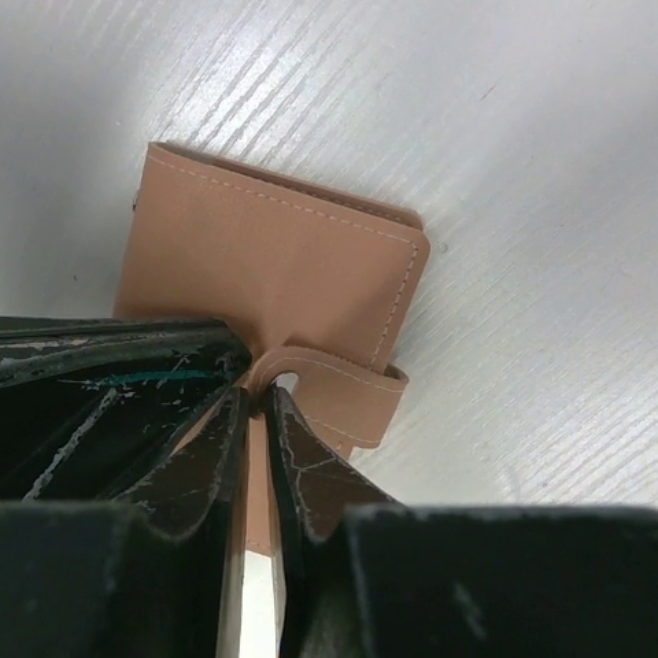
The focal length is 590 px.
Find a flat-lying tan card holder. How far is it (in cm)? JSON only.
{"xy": [266, 252], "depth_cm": 14.9}
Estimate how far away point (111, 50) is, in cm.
15.6
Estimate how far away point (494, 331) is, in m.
0.158
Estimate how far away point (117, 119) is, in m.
0.161
